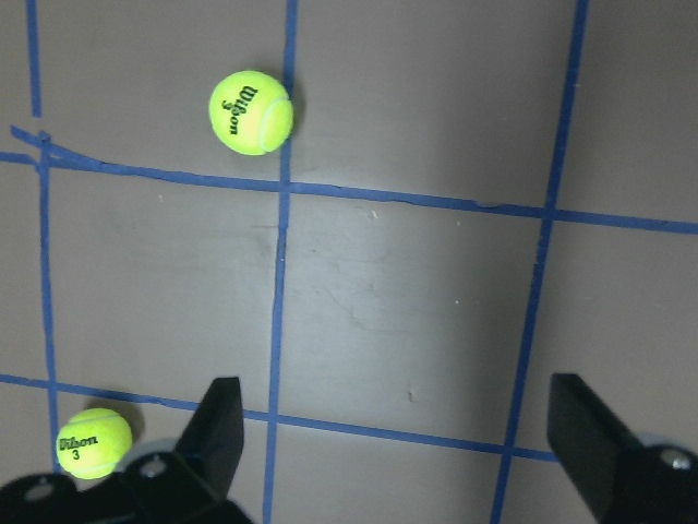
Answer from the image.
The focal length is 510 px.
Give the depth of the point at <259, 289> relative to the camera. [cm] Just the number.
49.3
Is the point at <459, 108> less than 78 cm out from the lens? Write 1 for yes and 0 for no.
1
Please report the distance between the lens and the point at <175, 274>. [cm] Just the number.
49.7
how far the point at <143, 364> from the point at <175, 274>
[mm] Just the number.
105
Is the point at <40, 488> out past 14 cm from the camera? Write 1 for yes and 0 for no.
0
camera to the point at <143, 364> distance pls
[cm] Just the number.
52.3
